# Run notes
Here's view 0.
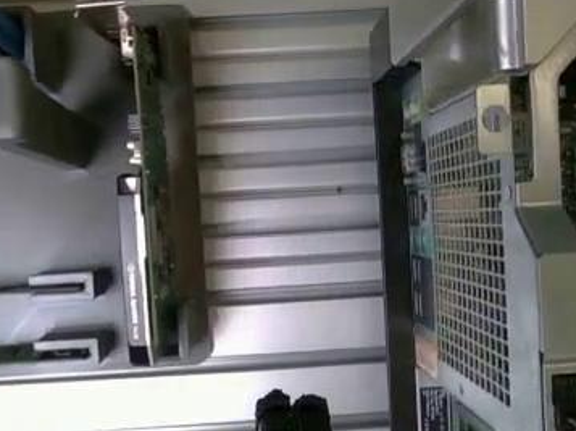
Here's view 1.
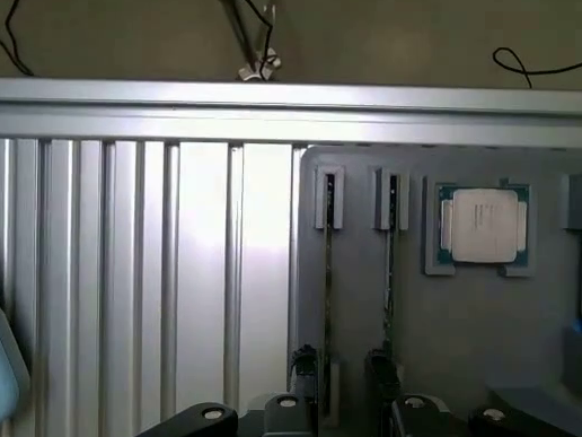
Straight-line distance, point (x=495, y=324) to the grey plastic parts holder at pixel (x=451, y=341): 28 mm.
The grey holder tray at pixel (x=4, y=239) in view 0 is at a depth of 347 mm.
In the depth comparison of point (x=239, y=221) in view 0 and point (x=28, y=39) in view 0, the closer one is point (x=28, y=39) in view 0.
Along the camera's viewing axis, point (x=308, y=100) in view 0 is 374 mm out.
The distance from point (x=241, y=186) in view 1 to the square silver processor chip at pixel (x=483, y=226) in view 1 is 144 mm.
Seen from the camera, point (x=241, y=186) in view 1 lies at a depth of 278 mm.
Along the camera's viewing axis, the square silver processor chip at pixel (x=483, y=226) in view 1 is 247 mm out.
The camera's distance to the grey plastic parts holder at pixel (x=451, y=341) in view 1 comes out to 259 mm.
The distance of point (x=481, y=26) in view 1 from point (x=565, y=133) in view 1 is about 994 mm.
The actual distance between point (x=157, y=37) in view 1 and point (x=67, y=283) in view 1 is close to 1020 mm.
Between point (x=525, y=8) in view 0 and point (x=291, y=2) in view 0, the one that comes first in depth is point (x=525, y=8) in view 0.
